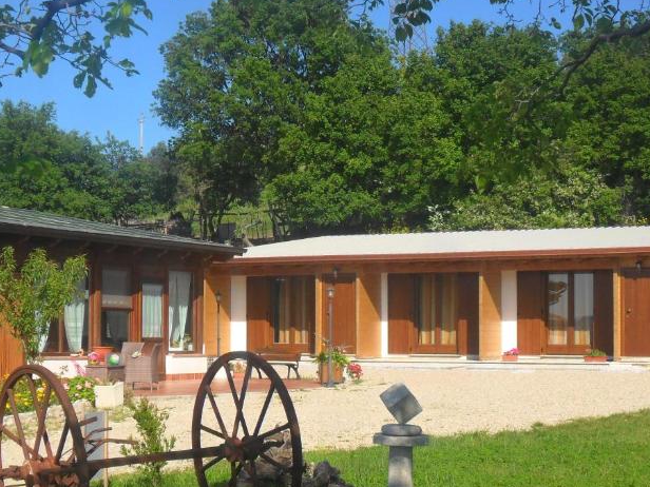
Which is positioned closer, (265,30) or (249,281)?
(249,281)

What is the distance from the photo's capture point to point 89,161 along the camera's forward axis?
157 feet

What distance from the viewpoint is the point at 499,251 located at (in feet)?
75.1

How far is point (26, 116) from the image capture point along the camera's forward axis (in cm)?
5047

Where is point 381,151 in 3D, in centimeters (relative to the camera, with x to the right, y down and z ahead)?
(226, -366, 3894)

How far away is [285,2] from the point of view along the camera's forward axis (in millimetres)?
41604

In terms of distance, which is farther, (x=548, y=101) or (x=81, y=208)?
(x=81, y=208)

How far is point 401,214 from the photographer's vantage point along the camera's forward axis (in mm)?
39772

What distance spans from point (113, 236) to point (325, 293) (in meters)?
8.23

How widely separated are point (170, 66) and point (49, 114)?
36.6 feet

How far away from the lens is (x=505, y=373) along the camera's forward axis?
2112 centimetres

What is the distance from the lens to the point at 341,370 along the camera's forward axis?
18.5 m

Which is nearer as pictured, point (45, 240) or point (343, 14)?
point (343, 14)

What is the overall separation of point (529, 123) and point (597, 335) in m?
18.3

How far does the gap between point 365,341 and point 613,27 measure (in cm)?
1823

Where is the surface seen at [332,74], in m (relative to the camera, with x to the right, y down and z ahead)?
(0.35, -7.07, 41.35)

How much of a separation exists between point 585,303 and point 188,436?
48.5 ft

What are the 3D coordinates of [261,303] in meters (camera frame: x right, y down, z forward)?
(-1.76, 1.66, 27.06)

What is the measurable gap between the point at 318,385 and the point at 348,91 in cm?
2299

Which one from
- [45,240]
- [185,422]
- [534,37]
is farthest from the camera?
[45,240]

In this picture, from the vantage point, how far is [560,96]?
6473 mm

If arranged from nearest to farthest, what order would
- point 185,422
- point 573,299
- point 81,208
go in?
point 185,422 → point 573,299 → point 81,208

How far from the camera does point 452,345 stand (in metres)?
25.1
